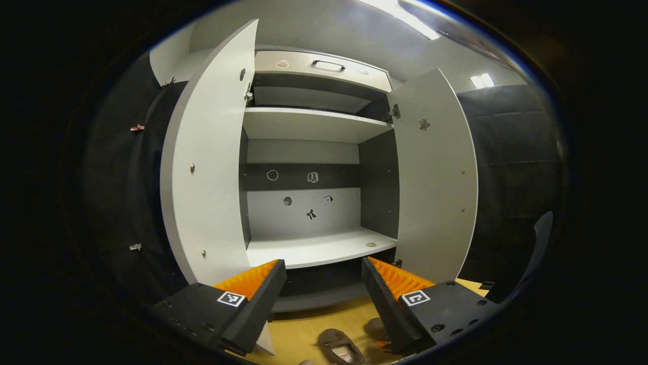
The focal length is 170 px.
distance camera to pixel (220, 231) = 18.9 cm.
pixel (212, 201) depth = 17.3 cm.
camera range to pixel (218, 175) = 20.1 cm.
